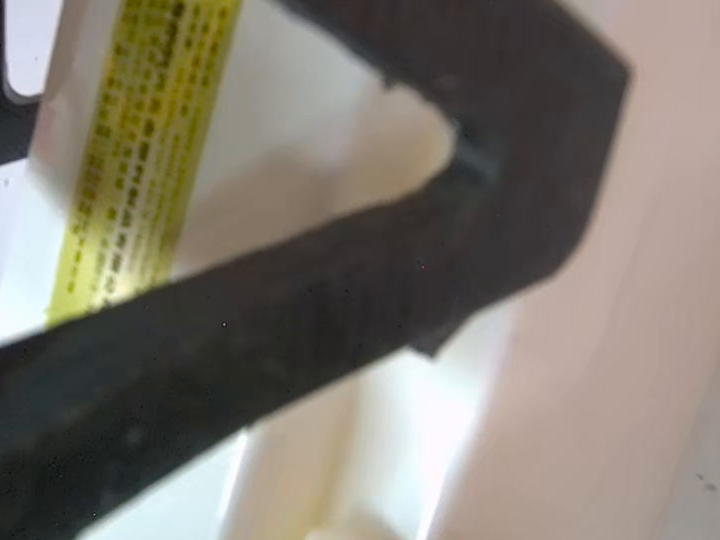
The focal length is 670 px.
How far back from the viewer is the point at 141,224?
92 millimetres

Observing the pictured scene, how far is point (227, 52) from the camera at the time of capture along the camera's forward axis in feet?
0.274

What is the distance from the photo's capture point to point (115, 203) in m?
0.095

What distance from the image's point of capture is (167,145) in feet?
0.294

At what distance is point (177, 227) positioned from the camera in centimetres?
8.8

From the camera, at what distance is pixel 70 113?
0.335 ft
